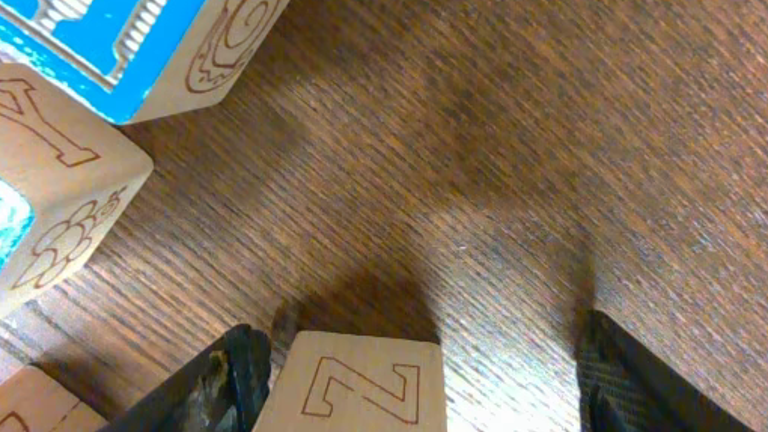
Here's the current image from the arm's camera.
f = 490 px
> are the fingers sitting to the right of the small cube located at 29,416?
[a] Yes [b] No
a
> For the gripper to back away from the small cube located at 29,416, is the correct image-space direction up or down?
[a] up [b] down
a
